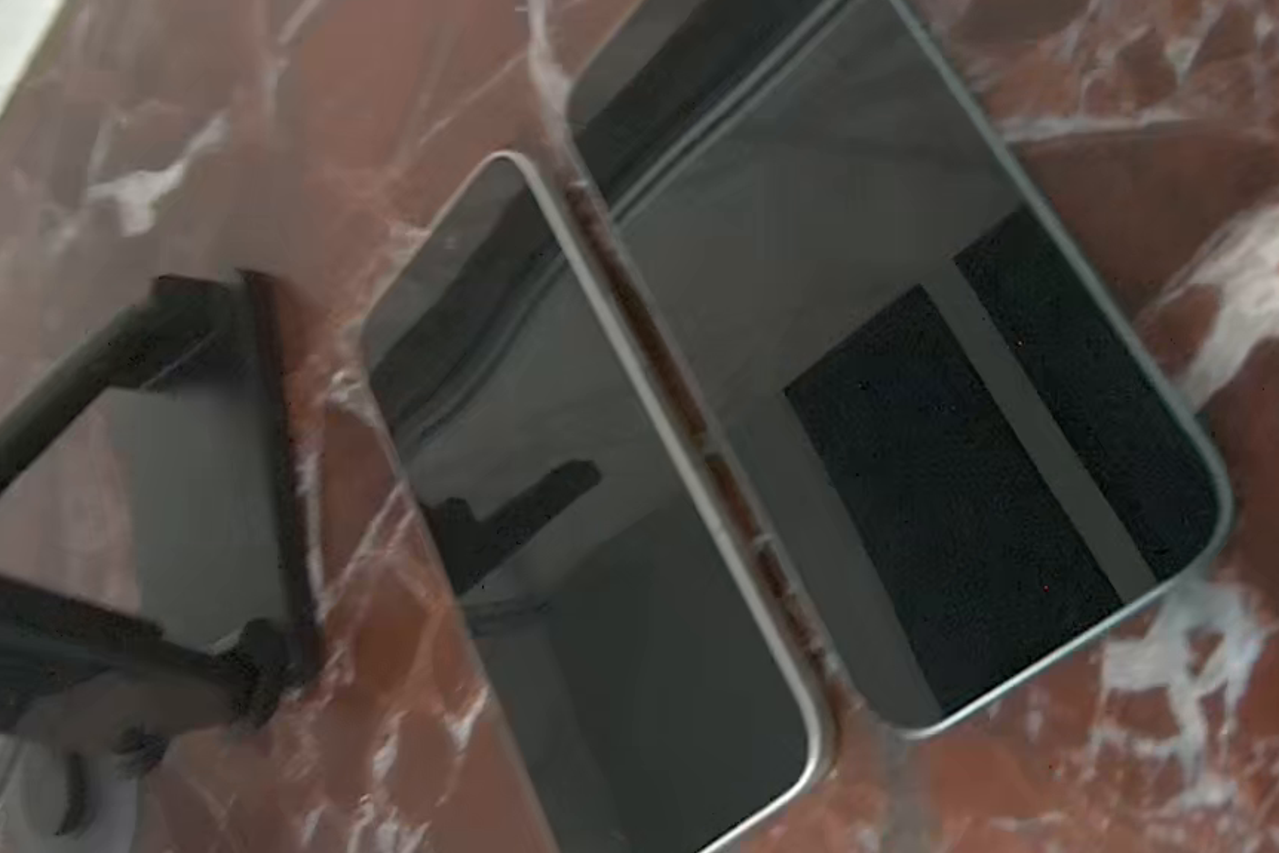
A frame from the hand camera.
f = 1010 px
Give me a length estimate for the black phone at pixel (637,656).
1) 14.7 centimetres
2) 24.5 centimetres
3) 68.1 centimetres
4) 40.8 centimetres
1) 14.7 centimetres
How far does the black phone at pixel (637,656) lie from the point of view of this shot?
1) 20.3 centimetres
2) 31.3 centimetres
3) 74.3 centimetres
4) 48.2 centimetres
1) 20.3 centimetres
